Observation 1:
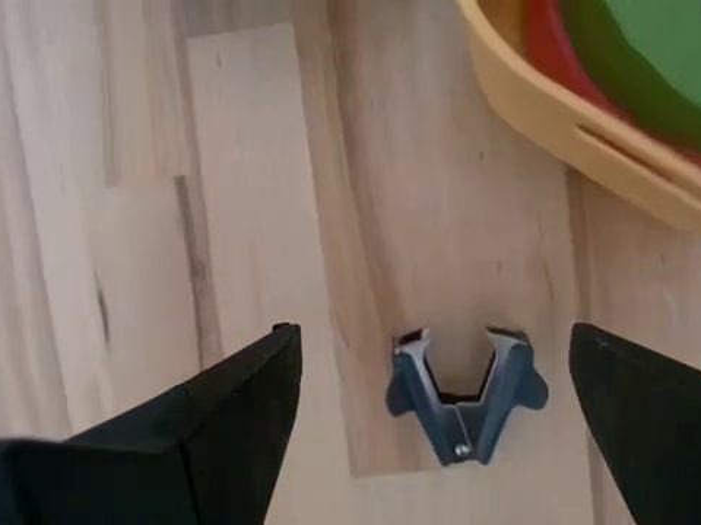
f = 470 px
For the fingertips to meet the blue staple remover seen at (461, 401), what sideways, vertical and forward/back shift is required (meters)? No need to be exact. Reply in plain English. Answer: Go 0.01 m right, 0.05 m down and 0.04 m forward.
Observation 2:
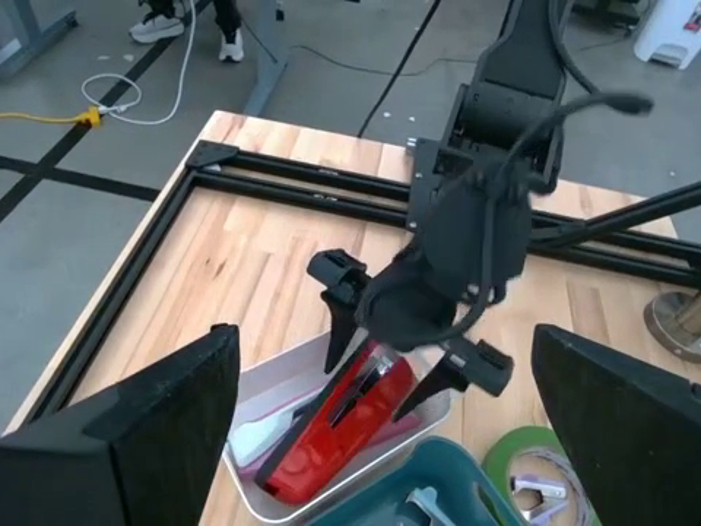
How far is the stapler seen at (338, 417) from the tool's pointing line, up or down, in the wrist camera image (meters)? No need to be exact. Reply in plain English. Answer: Move 0.20 m down.
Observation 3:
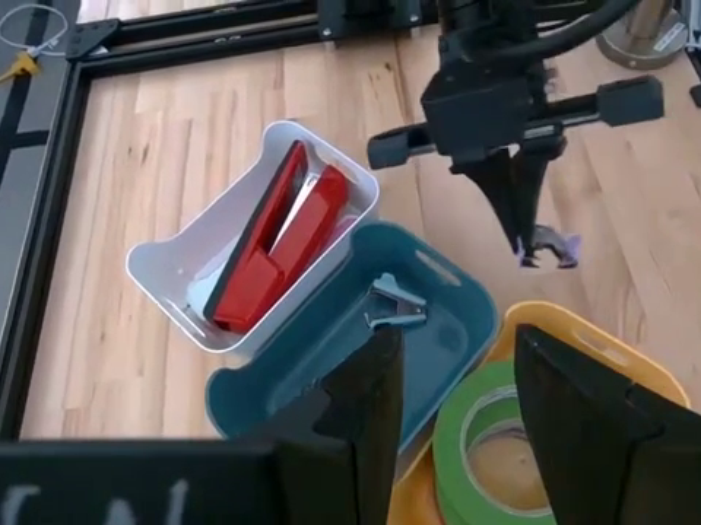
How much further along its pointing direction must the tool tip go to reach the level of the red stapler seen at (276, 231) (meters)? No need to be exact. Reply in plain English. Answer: About 0.30 m.
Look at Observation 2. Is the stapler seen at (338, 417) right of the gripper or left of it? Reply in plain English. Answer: Confirmed: left.
